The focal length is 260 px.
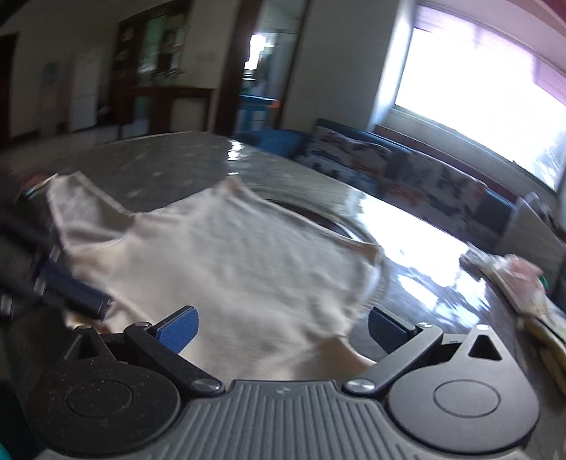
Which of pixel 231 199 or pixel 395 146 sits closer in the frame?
pixel 231 199

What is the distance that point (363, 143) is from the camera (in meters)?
1.720

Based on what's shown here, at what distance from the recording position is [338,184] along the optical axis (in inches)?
23.99

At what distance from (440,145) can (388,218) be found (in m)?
2.175

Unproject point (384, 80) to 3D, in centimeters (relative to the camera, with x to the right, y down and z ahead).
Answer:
(81.0, -130.6, 168.7)

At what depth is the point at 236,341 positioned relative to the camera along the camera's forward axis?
0.195 m

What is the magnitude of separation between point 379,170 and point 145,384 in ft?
6.215

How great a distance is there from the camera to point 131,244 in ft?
0.836

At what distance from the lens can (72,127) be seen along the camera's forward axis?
287.8cm

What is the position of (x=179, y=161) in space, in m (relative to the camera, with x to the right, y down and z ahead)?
(-0.228, -0.181, 0.524)

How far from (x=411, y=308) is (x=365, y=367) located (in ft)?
0.440

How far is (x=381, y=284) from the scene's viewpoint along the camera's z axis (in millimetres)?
312

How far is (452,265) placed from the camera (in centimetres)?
40.3

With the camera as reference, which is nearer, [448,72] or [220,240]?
[220,240]

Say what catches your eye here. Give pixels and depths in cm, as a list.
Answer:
- cushions [407, 173]: 162.5 cm

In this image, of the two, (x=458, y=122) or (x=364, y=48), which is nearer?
(x=364, y=48)

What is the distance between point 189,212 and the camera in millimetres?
345

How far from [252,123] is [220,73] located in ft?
3.658
